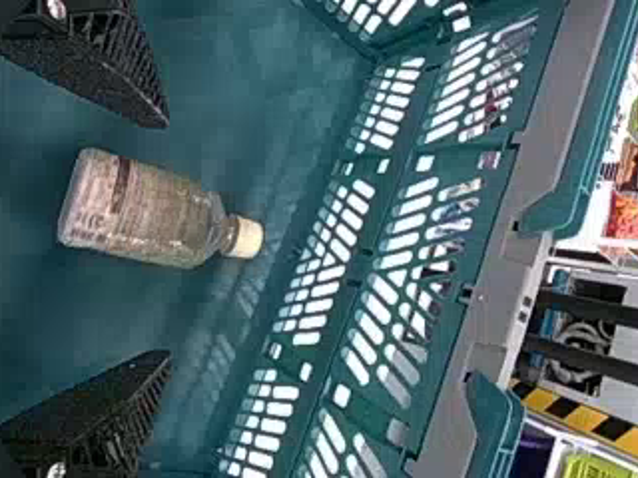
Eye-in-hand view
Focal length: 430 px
Q: How far is the spot at pixel column 587, row 114 from where the picture was taken?
A: about 8.6 in
Q: Estimate the camera's range to the spot at pixel column 363, row 259.
A: about 12.4 in
Q: Need depth of the spot at pixel column 633, row 210 from the camera.
A: about 41.4 in
Q: please estimate depth for the spot at pixel column 625, row 122
A: about 44.3 in
Q: I want to know how far the spot at pixel column 587, row 114 is from the spot at pixel column 517, row 190.
A: about 2.0 in
Q: the spot at pixel column 633, row 114 further than 22 in from cam
Return a boolean.
A: true
Q: How far does the camera sit from the spot at pixel column 371, row 132?
A: about 14.9 in
Q: Estimate how far from the lens the spot at pixel column 517, row 190 is.
A: about 9.1 in
